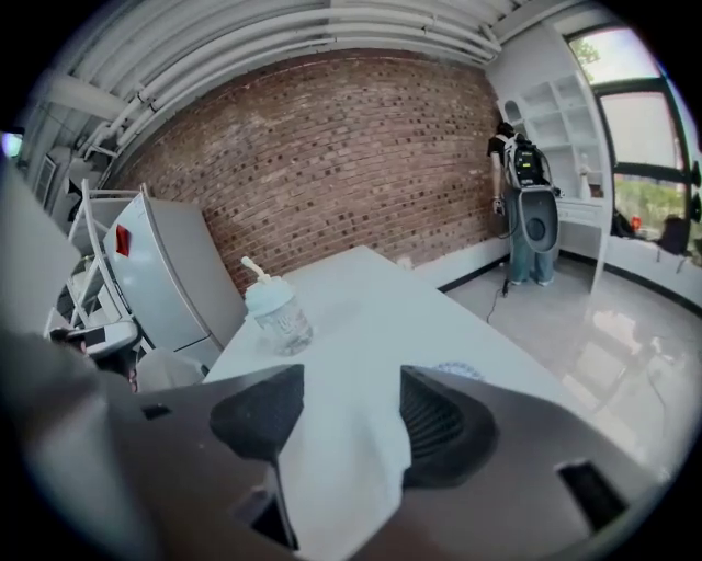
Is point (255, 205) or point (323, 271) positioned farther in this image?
point (255, 205)

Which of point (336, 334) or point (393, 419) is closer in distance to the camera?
point (393, 419)

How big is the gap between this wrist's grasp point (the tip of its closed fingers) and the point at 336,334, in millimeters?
236

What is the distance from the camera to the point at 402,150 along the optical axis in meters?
1.121

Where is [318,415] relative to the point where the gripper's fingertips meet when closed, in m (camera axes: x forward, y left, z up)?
(0.075, 0.037, -0.123)

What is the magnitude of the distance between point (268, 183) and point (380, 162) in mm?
869

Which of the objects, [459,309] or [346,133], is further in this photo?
[346,133]

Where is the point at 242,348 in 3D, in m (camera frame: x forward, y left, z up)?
(0.392, 0.300, -0.185)

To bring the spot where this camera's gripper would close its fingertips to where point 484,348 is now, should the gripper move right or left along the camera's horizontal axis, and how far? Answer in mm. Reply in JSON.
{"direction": "right", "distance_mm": 193}

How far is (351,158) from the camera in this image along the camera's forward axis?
109.0 cm

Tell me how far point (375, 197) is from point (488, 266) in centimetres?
158.3

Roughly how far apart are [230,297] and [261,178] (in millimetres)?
916

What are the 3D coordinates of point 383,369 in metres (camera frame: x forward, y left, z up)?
(0.223, -0.046, -0.128)

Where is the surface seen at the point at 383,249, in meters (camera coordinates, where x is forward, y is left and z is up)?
(1.365, -0.264, 0.275)

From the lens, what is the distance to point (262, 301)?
0.267 metres

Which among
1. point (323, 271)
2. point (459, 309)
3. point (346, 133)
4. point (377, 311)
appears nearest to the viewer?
point (459, 309)

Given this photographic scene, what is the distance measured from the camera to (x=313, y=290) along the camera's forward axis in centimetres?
63.3

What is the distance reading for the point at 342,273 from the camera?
27.99 inches

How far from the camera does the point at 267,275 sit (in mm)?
279

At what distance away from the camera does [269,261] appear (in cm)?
123.5

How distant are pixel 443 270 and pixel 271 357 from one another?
5.446 feet

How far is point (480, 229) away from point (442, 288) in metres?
0.780

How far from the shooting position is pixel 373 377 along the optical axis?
0.217 meters

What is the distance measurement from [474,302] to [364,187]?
1419 millimetres

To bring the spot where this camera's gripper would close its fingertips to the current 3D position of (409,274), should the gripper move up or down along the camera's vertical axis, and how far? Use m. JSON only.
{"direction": "up", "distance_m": 0.076}

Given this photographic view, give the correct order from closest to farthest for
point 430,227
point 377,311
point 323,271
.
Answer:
point 377,311 → point 323,271 → point 430,227

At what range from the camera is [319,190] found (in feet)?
3.715
